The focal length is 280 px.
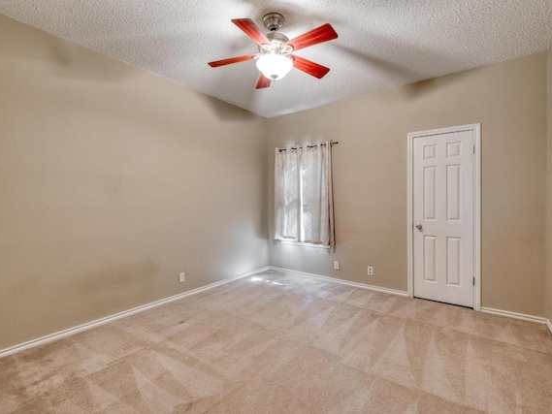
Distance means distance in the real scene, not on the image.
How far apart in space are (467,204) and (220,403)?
313 centimetres

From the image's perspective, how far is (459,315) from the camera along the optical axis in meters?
2.95

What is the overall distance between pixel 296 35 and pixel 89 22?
175 centimetres

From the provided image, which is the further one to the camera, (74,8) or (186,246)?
(186,246)

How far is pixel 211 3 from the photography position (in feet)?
6.79

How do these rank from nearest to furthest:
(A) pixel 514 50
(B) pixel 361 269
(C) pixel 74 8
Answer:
1. (C) pixel 74 8
2. (A) pixel 514 50
3. (B) pixel 361 269

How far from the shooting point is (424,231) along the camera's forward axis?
3.41m

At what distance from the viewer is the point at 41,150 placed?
2.41m

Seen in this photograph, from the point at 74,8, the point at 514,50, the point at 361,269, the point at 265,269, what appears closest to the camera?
the point at 74,8

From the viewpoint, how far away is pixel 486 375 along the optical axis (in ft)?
6.37

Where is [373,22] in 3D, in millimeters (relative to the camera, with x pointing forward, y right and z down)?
(2290, 804, -1528)

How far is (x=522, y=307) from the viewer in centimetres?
285

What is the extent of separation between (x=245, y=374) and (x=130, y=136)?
264 cm

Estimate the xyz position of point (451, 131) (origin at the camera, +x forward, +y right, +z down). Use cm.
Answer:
(319, 203, -87)

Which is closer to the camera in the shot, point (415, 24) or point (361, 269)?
point (415, 24)

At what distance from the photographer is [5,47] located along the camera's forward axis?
2230 mm

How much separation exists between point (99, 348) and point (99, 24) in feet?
9.02

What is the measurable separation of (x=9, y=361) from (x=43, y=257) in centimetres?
81

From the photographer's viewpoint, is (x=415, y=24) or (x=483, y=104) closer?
(x=415, y=24)

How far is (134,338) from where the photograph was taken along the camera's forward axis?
8.17ft

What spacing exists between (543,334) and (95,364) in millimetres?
3848

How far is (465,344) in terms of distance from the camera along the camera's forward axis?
2.36m

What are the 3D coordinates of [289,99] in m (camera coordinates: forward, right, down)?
(3.96, 0.19, -1.55)
